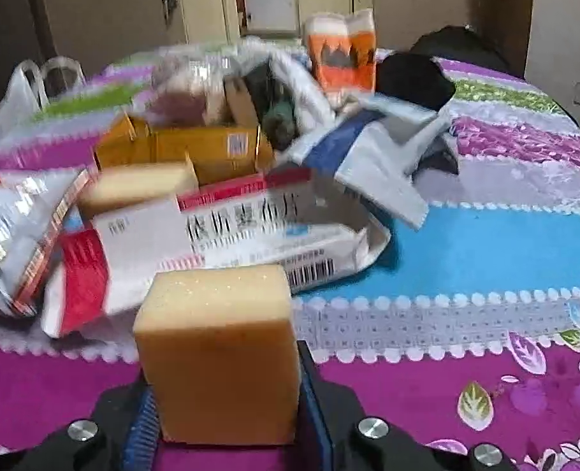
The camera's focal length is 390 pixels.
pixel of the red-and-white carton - column 225, row 237
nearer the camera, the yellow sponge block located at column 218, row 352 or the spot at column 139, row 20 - the yellow sponge block located at column 218, row 352
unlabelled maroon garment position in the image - can't see any unlabelled maroon garment
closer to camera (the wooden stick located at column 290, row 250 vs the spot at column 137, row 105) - can't see any wooden stick
